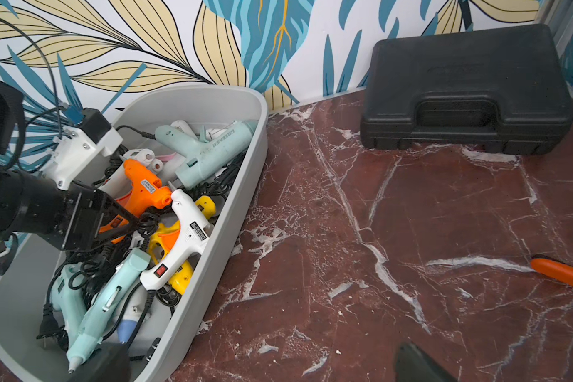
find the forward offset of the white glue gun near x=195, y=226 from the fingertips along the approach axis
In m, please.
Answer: 0.266
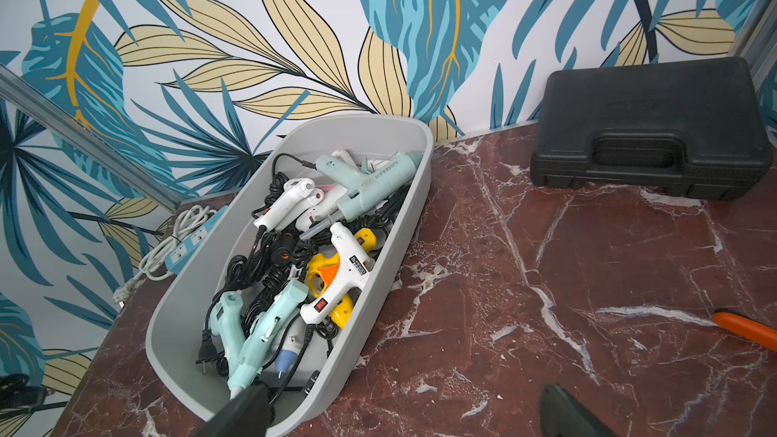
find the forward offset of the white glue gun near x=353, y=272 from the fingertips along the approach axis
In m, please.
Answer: 0.258
